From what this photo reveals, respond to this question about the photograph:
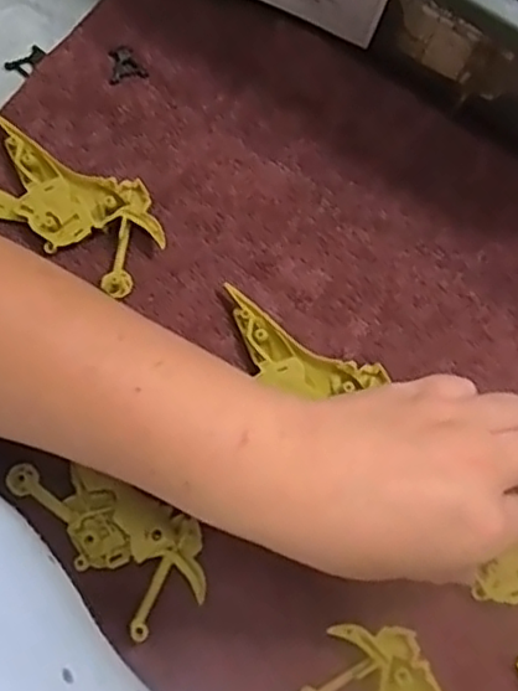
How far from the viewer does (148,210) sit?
0.369 m

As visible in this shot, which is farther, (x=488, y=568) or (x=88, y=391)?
(x=488, y=568)

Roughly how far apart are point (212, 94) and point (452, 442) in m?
0.219

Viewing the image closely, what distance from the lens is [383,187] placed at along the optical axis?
388 millimetres

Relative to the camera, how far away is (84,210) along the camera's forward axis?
0.374 metres

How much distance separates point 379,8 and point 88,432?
9.38 inches

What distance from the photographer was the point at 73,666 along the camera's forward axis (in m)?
0.275

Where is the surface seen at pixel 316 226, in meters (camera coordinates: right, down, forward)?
(0.029, -0.061, 0.382)

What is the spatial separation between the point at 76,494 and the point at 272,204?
0.169 meters

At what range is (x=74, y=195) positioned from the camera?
14.68 inches

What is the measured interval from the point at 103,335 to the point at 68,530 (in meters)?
0.118

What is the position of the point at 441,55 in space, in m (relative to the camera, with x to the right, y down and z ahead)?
(0.090, -0.144, 0.366)

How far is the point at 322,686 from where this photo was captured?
0.343 metres

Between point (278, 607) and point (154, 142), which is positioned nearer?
point (278, 607)

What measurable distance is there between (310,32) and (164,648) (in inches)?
12.28

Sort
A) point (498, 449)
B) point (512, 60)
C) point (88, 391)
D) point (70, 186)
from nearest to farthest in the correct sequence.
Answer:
point (88, 391) → point (498, 449) → point (512, 60) → point (70, 186)

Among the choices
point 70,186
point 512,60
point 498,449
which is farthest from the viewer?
point 70,186

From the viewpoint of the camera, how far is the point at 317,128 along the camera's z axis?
1.274 feet

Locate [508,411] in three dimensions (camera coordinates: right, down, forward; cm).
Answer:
(10.2, 2.6, 32.1)

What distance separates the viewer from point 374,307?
1.238 ft

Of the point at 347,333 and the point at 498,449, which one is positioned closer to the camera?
the point at 498,449

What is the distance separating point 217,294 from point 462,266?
0.123 metres

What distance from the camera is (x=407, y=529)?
282 mm
